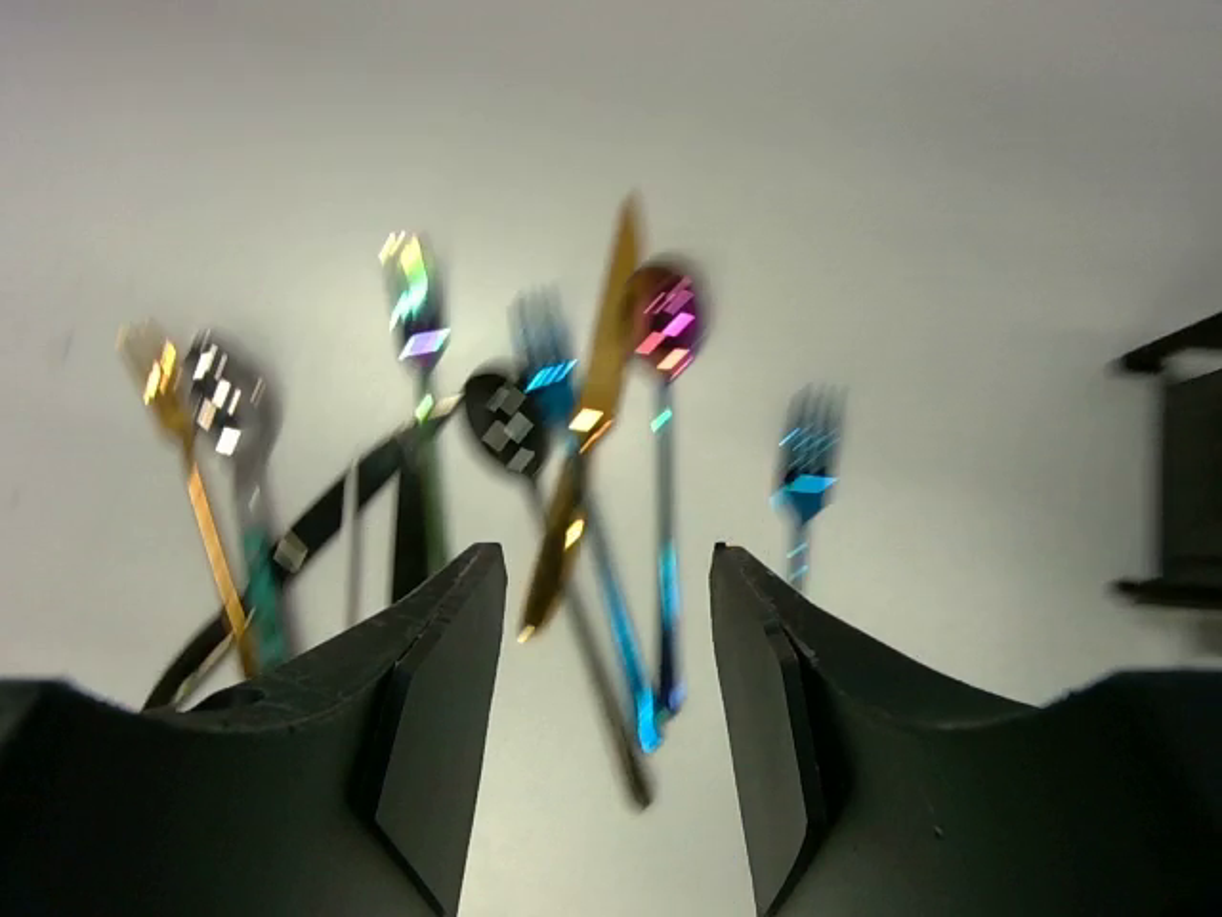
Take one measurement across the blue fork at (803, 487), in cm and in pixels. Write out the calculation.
Actual size ≈ 2.3 cm
Opposite edges: (780, 485), (831, 491)
Size in the image = √((831 - 780)² + (491 - 485)²) = 51 px
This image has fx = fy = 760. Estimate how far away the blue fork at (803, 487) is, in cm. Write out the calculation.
Distance = focal length · actual size / size in the image = 760 · 2.3 / 51 = 34.3 cm
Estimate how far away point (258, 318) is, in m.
0.38
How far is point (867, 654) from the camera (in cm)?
8.8
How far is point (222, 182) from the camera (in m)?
0.39
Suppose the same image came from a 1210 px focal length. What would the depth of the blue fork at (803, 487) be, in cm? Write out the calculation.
Distance = focal length · actual size / size in the image = 1210 · 2.3 / 51 = 54.6 cm
